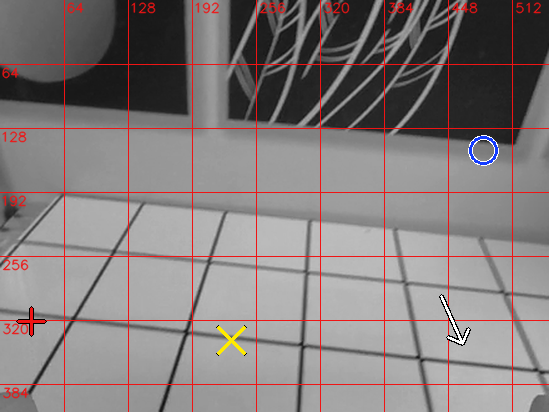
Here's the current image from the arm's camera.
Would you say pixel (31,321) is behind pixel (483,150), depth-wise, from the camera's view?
No.
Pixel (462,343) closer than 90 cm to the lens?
Yes.
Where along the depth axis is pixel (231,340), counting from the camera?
41.2 cm.
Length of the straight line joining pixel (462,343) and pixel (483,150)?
21.7 cm.
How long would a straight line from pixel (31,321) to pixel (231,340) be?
17.2 cm.
